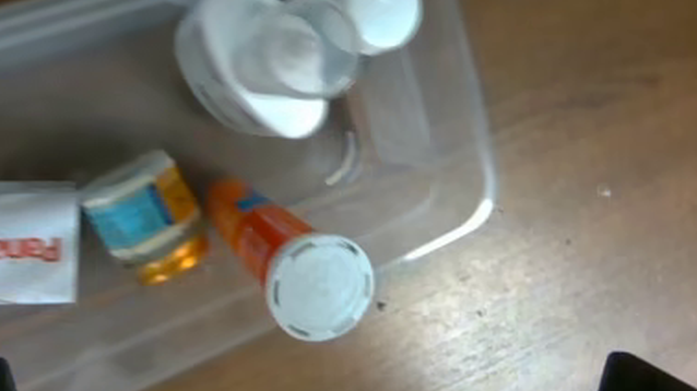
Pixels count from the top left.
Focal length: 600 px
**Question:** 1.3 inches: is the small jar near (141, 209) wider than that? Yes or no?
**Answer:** Yes

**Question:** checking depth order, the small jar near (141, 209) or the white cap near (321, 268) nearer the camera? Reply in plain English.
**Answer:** Pretty sure it's the white cap.

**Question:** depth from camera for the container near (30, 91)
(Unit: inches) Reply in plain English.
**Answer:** Roughly 10.9 inches from the viewpoint.

